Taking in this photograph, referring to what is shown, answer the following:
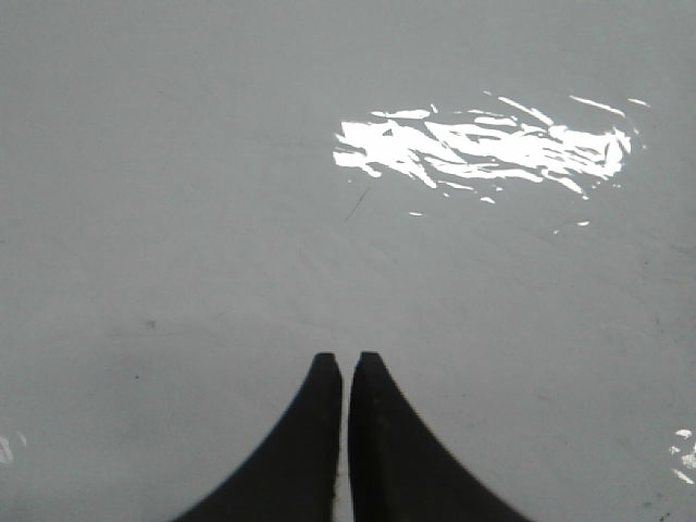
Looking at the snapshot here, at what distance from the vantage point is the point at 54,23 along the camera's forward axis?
0.23 meters

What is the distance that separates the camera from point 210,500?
0.06m

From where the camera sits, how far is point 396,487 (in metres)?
0.07

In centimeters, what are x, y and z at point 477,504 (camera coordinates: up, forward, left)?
(-3.2, 6.5, -1.6)

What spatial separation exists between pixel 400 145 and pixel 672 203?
4.56 inches

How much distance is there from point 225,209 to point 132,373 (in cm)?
6.8

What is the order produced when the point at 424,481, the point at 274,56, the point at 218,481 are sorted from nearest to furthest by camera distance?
1. the point at 424,481
2. the point at 218,481
3. the point at 274,56

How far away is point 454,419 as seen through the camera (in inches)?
7.49

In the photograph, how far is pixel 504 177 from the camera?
0.733 ft

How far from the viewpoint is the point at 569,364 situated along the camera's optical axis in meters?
0.20

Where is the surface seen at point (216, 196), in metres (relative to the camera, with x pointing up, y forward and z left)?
(0.017, 0.211, 0.052)

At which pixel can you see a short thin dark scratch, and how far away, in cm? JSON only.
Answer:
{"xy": [357, 204], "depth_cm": 21.4}

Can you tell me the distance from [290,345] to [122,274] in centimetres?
6.7

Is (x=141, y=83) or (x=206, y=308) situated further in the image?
(x=141, y=83)

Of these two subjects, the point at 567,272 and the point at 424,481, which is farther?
the point at 567,272

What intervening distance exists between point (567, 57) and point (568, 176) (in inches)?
2.35

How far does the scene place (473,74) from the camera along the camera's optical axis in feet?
0.78

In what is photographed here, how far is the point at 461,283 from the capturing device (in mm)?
207
